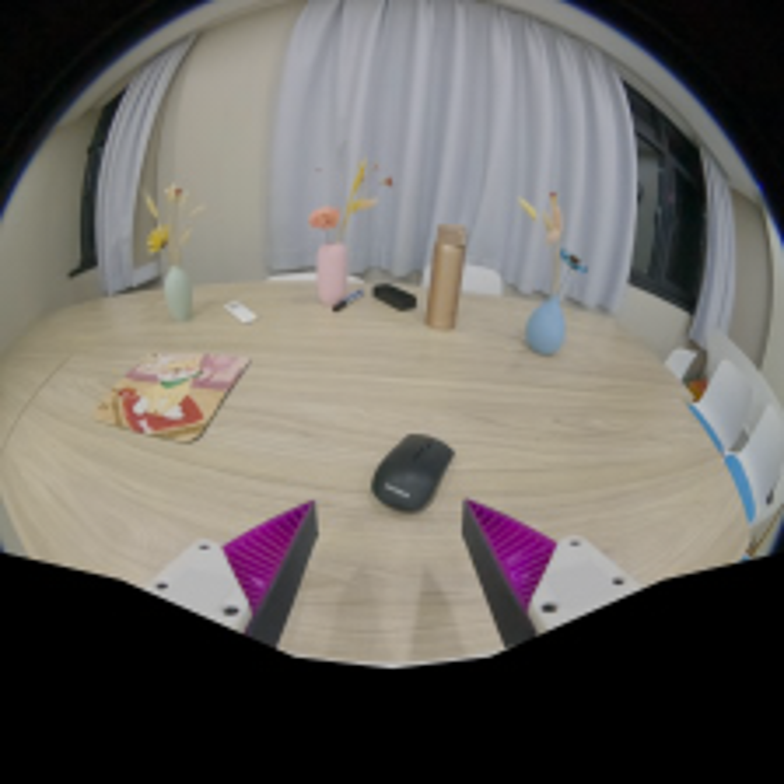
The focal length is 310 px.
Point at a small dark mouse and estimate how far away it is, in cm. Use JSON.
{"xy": [407, 481], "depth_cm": 27.1}
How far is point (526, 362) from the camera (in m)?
0.55
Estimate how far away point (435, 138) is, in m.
0.90
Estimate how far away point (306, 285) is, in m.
0.82
